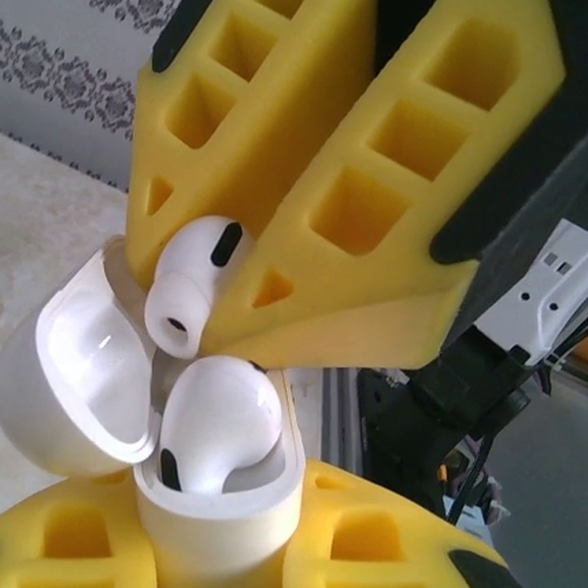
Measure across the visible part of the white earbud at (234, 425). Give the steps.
Actual size ~ 1.5 cm
Edges: (162, 425), (281, 425)
Apparent size = 281 - 162 = 119 px
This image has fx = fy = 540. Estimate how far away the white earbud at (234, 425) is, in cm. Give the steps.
Depth = focal length * actual size / apparent size = 540 * 1.5 / 119 = 6.8 cm
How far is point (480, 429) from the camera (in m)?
0.403
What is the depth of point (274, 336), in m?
0.075
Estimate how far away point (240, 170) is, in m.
0.087
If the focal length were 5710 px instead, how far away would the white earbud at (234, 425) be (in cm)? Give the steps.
Depth = focal length * actual size / apparent size = 5710 * 1.5 / 119 = 72.0 cm
